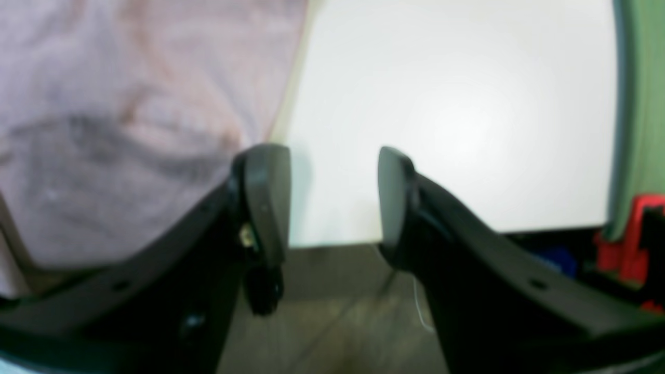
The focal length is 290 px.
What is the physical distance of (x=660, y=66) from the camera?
0.154 metres

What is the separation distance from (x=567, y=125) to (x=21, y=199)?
1.035 ft

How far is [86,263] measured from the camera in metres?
0.172

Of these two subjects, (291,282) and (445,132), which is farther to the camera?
(291,282)

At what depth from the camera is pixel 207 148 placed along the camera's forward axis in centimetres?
15.5

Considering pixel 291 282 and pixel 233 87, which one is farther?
pixel 291 282

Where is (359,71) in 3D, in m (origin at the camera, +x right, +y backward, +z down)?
(0.014, -0.152, -0.062)

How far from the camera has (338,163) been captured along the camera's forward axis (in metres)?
0.160

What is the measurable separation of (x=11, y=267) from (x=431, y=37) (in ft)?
0.901

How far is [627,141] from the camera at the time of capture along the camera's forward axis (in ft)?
0.531

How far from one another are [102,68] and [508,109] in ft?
0.723

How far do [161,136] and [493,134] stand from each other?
0.184m

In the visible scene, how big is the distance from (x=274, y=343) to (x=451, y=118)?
1004 mm

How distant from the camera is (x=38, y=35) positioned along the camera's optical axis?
144mm

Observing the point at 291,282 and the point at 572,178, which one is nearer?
the point at 572,178

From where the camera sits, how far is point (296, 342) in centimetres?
95.1

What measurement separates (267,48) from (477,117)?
0.392ft

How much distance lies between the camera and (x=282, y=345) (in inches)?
37.46

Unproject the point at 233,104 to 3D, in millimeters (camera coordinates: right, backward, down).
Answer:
(-54, -152, -45)

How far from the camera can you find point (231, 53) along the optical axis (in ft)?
0.487

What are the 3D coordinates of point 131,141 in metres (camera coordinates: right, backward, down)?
(-0.111, -0.156, -0.026)
